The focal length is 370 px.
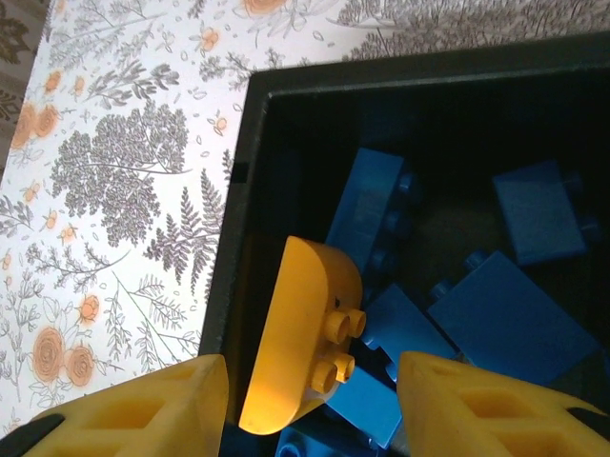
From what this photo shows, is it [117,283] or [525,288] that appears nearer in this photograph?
[525,288]

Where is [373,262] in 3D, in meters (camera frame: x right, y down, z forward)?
(0.024, 0.013, 0.140)

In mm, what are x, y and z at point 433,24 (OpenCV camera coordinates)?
(61, -99, 180)

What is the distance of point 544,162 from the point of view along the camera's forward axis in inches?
4.67

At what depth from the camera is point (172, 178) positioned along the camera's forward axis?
0.245 m

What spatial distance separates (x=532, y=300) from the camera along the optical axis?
0.375 ft

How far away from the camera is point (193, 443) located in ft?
0.228

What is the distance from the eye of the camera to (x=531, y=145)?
0.113 metres

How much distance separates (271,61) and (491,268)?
6.82 inches

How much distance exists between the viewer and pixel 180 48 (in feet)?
0.864

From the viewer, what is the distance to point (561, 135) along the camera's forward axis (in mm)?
103

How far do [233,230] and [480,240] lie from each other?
0.101 metres

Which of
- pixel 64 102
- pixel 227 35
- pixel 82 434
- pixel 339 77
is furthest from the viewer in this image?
pixel 64 102

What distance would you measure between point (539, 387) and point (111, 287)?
0.848 feet

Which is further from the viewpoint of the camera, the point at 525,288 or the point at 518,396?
the point at 525,288

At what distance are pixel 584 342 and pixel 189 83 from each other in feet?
0.837

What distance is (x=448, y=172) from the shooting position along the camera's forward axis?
0.153 metres

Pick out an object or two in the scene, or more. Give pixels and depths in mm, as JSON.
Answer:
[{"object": "rounded yellow lego", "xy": [300, 324], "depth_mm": 110}, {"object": "black bin", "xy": [238, 238], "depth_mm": 114}]
